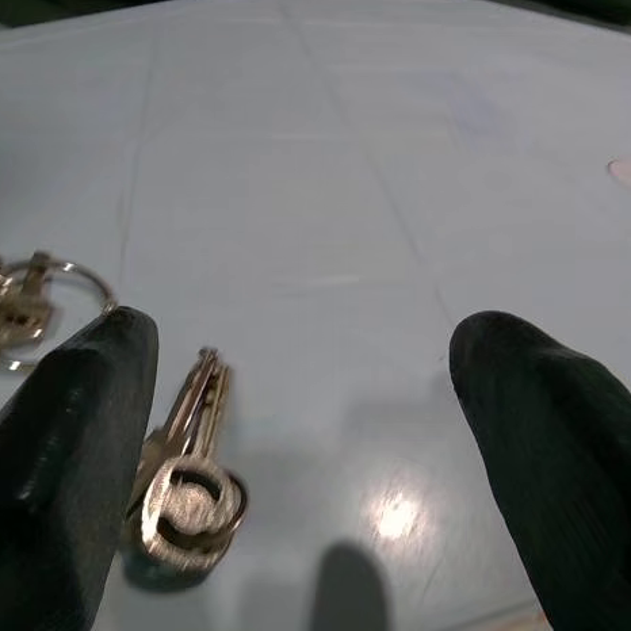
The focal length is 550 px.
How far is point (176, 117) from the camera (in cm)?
28.1
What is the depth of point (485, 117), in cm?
33.1
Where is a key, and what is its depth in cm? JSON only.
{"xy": [195, 501], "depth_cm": 12.4}
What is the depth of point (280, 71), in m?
0.35
